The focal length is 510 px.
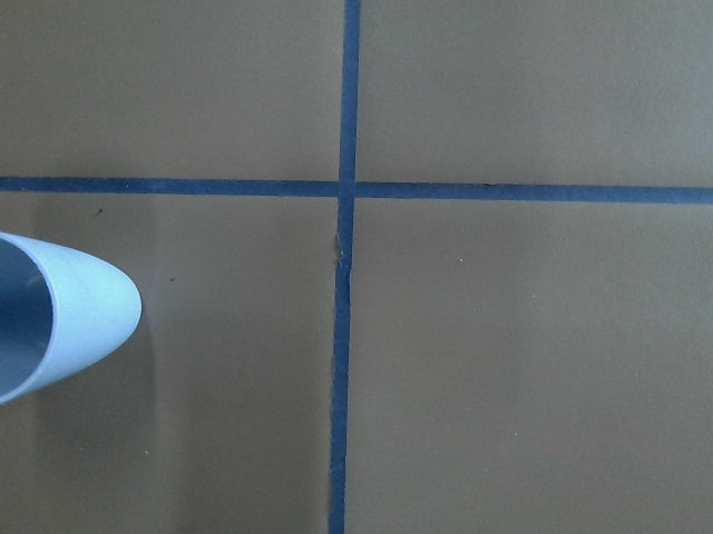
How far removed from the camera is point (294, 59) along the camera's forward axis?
0.327m

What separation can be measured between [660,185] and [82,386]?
1.264 ft

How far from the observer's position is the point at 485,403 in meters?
0.320

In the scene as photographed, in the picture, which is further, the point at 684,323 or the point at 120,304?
the point at 684,323

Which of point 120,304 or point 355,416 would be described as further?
point 355,416

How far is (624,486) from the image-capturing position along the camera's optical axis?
316 mm

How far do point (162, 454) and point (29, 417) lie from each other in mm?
91

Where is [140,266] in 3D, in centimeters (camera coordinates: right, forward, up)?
(-13.9, 33.1, -0.1)

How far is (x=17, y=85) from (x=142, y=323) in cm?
17.7

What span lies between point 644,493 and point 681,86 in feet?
0.826

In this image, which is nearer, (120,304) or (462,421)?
(120,304)

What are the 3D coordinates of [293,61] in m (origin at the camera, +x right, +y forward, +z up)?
(-0.041, 0.327, 0.129)

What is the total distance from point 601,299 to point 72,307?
0.293 meters

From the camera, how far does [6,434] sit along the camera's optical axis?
33.4 cm

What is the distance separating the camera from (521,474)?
319 mm

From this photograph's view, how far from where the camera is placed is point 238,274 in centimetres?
32.8

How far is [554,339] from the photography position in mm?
318

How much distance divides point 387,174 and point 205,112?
0.123 metres

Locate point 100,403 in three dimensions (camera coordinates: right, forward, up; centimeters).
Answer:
(-16.6, 33.1, -8.9)

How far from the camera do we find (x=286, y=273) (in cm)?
32.6

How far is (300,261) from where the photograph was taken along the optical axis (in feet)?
1.070
